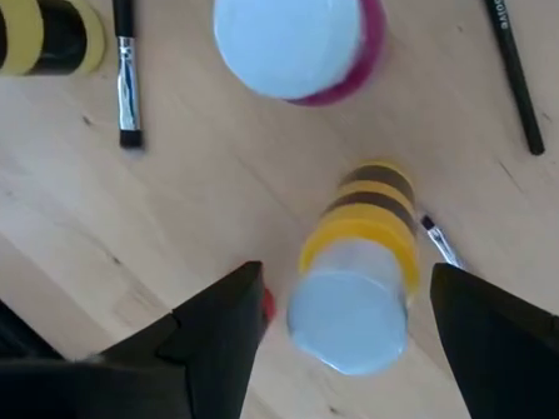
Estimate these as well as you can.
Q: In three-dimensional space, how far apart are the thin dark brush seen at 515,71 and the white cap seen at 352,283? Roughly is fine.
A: approx 11 centimetres
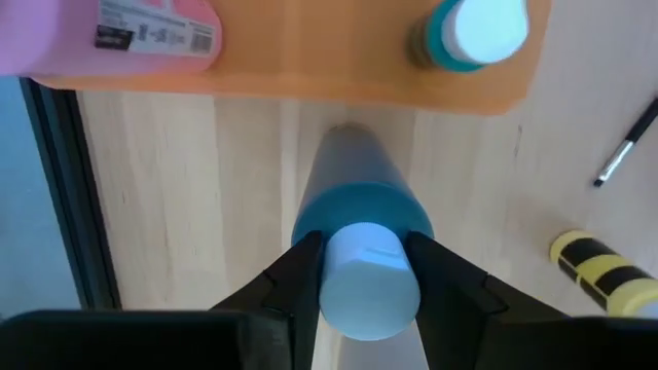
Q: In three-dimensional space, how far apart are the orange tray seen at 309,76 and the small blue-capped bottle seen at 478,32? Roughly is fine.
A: approx 13 centimetres
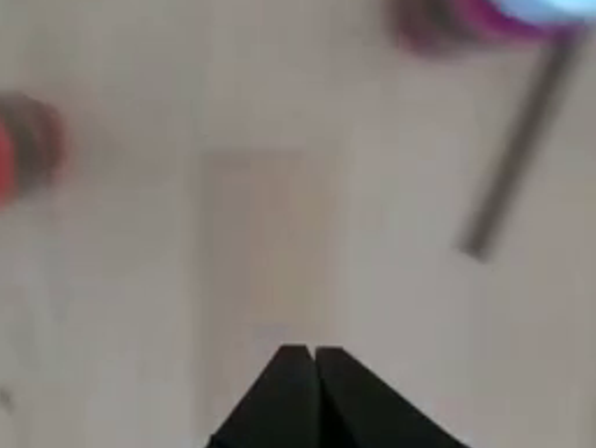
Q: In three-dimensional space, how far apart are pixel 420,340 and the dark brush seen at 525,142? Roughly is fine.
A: approx 7 centimetres
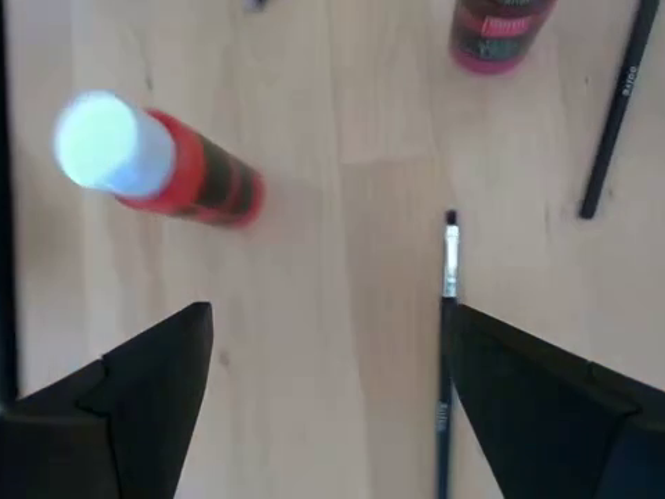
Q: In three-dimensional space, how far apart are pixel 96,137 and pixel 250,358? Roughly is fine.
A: approx 13 centimetres
